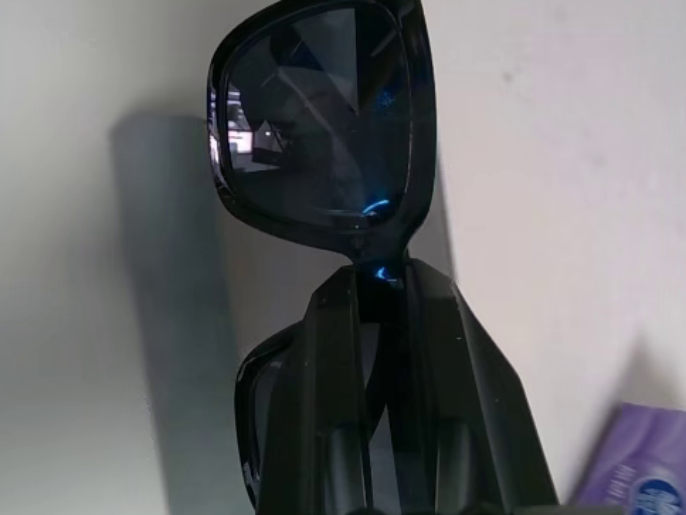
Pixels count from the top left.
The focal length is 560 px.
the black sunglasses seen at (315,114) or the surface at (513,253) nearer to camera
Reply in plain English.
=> The black sunglasses seen at (315,114) sits closer.
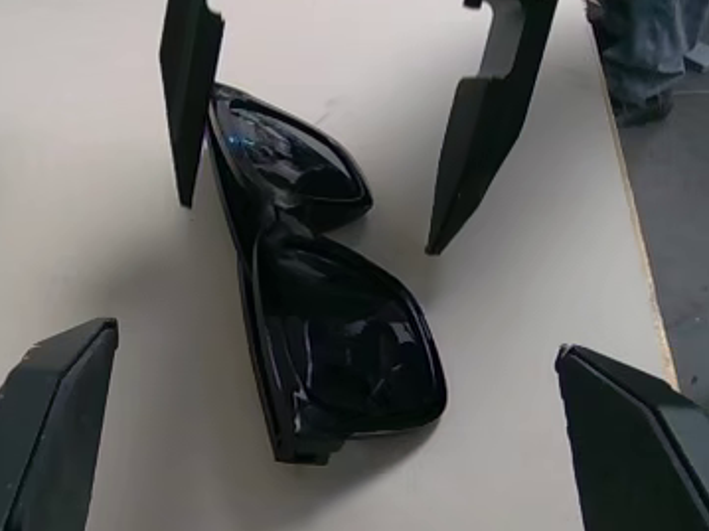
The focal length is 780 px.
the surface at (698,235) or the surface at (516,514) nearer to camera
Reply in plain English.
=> The surface at (516,514) sits closer.
